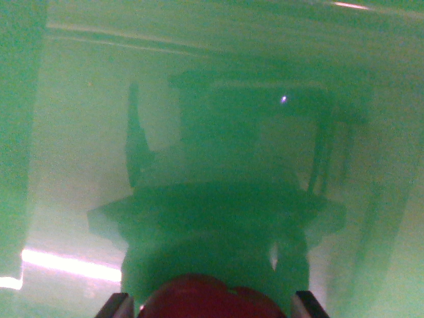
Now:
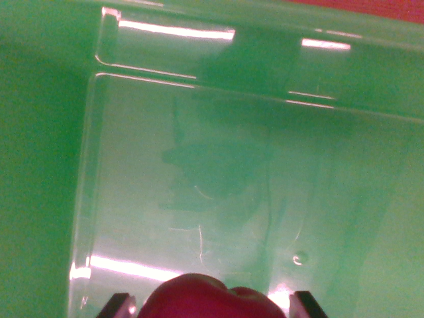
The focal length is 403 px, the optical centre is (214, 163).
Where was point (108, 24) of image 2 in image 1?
out of view
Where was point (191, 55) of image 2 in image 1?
out of view
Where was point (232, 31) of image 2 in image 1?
out of view
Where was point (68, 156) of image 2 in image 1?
out of view
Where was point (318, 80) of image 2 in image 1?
out of view
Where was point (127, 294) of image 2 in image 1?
on the gripper
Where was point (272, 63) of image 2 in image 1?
out of view
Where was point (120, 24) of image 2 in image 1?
out of view
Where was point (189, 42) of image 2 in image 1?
out of view
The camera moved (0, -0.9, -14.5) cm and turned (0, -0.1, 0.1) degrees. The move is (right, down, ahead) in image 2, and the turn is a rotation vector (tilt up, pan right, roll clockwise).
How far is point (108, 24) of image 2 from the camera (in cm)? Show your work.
Same point in image 1: out of view, so can't triangulate
Depth ≈ 26.8 cm
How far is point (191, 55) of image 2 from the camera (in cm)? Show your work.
Same point in image 1: out of view, so can't triangulate
Depth ≈ 27.6 cm
